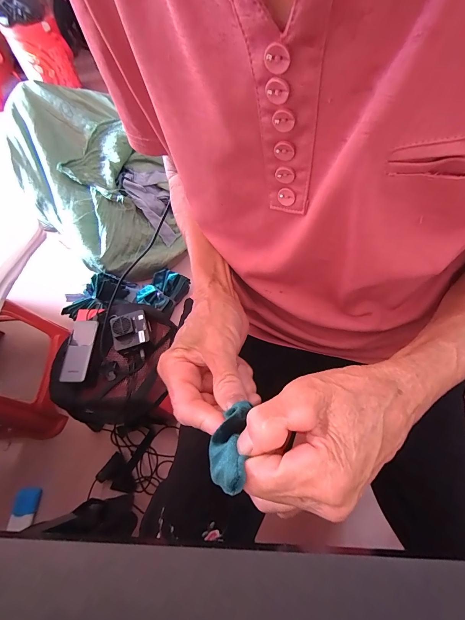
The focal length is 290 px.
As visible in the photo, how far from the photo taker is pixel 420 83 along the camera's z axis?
12.9 centimetres

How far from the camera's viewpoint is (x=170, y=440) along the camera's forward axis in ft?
2.88

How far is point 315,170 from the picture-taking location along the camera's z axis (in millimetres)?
182

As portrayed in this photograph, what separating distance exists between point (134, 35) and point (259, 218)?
133 millimetres

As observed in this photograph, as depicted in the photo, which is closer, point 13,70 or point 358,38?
point 358,38

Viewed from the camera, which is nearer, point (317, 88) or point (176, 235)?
point (317, 88)

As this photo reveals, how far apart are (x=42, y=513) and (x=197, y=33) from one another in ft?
3.48

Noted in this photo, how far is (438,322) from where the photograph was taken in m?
0.23

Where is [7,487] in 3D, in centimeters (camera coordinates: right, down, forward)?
(-61.9, 48.9, 80.2)

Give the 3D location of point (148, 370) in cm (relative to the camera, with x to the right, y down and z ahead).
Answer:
(-17.7, 12.8, 61.1)

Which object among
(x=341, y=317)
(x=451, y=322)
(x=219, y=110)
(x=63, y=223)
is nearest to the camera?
(x=219, y=110)

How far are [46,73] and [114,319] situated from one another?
5.477 ft

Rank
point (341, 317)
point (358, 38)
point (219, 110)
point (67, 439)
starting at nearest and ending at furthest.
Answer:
1. point (358, 38)
2. point (219, 110)
3. point (341, 317)
4. point (67, 439)

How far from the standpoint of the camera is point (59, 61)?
1.50 metres

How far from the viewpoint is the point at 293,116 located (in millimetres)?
157

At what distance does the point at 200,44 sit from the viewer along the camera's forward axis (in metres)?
0.15

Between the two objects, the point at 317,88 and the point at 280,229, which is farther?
the point at 280,229

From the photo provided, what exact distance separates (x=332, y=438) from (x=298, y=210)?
0.485 ft

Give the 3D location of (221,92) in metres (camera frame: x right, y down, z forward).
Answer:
(-0.006, -0.123, 0.164)

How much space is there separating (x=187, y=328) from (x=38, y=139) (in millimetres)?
1121

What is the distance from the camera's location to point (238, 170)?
201 millimetres

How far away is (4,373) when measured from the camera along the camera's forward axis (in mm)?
1058

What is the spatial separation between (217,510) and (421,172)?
35.5 centimetres
